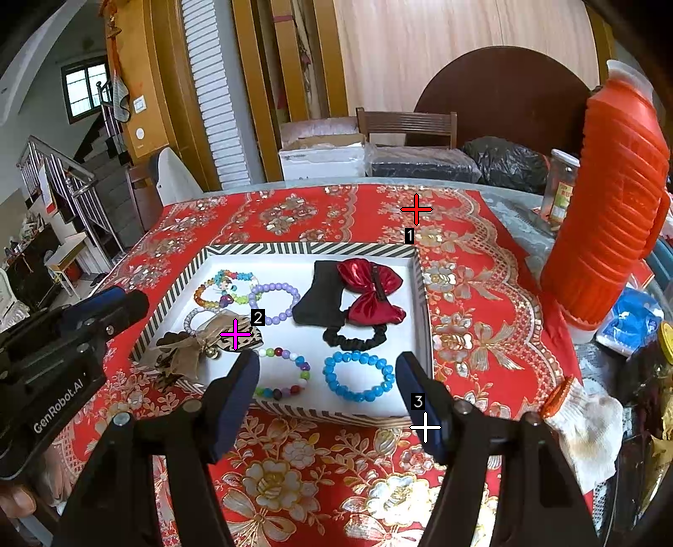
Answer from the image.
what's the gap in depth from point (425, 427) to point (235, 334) 20.4 cm
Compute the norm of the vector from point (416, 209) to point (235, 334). 40.3 cm
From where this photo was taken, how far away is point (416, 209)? 47.4 cm
